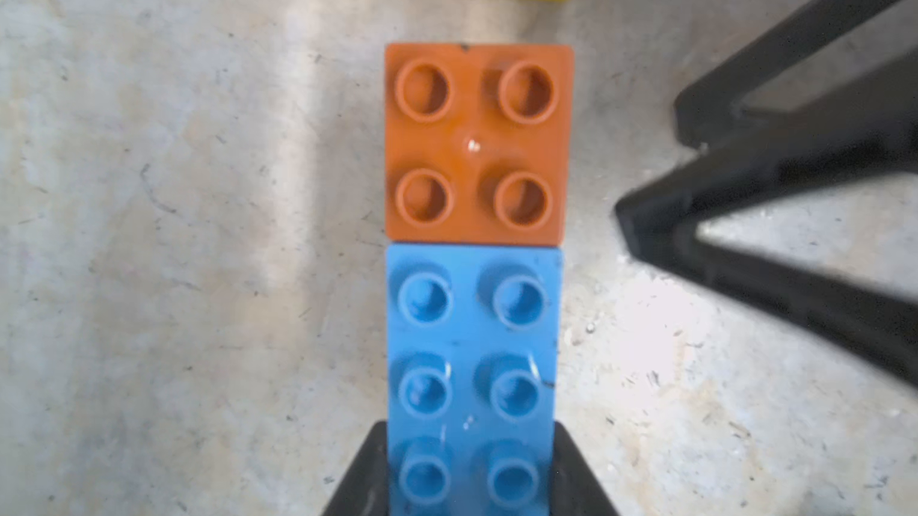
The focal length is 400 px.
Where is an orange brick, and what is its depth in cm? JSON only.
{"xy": [475, 100], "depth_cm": 6.4}
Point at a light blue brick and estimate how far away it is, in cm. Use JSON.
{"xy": [471, 306], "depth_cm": 6.7}
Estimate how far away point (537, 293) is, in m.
0.067
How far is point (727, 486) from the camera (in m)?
0.133
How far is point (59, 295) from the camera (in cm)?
13.2
